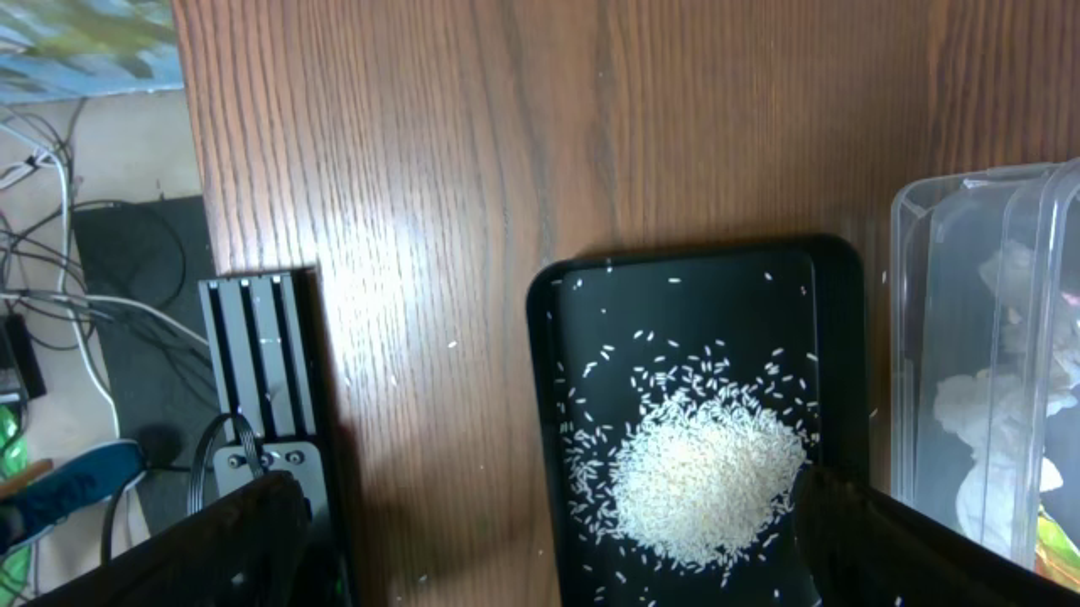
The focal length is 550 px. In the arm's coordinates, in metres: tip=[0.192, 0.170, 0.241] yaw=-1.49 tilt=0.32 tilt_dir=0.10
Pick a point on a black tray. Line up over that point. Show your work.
Black tray: at (793, 311)
Spot straight below the gripper: (544, 303)
Gap right in the picture: about 0.157 m
Gap up in the picture: about -0.004 m
Picture right, in the arm's axes = (cos(yaw), sin(yaw)) = (cos(-1.49), sin(-1.49)) = (0.081, -0.997)
Picture up, in the arm's axes = (-sin(yaw), cos(yaw)) = (0.997, 0.081)
Move = gap right * picture right + gap up * picture up = 0.157 * (0.081, -0.997) + (-0.004) * (0.997, 0.081) = (0.009, -0.157) m
Target = tip + move = (0.192, 0.170) + (0.009, -0.157) = (0.201, 0.013) m
Distance to move = sqrt(0.009^2 + (-0.157)^2) = 0.157 m
Already lined up (within 0.02 m)? 0.157 >= 0.02, so no
